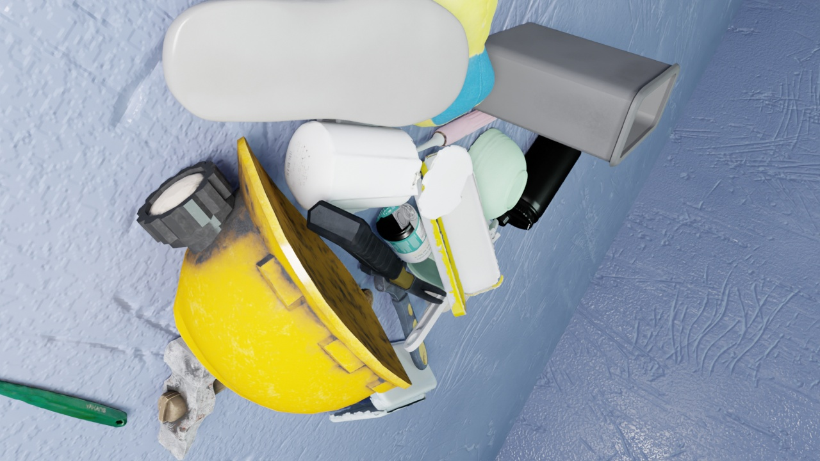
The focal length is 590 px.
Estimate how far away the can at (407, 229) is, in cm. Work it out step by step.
Opposite edges: (392, 206), (412, 263)
Physical size across the line of sight ~ 7.8 cm
Size in pixels = sqrt((412 - 392)**2 + (263 - 206)**2) = 60 px
Depth = focal length * physical size / size in pixels = 590 * 7.8 / 60 = 76.7 cm
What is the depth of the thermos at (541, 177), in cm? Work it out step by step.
Opposite edges: (555, 141), (502, 226)
Physical size across the line of sight ~ 18.4 cm
Size in pixels = sqrt((555 - 502)**2 + (226 - 141)**2) = 100 px
Depth = focal length * physical size / size in pixels = 590 * 18.4 / 100 = 108.6 cm
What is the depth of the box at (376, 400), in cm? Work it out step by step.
Opposite edges: (401, 346), (332, 421)
Physical size across the line of sight ~ 16.2 cm
Size in pixels = sqrt((401 - 332)**2 + (421 - 346)**2) = 102 px
Depth = focal length * physical size / size in pixels = 590 * 16.2 / 102 = 93.7 cm
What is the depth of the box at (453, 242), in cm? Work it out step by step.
Opposite edges: (425, 159), (465, 312)
Physical size across the line of sight ~ 20.9 cm
Size in pixels = sqrt((465 - 425)**2 + (312 - 159)**2) = 158 px
Depth = focal length * physical size / size in pixels = 590 * 20.9 / 158 = 78.0 cm
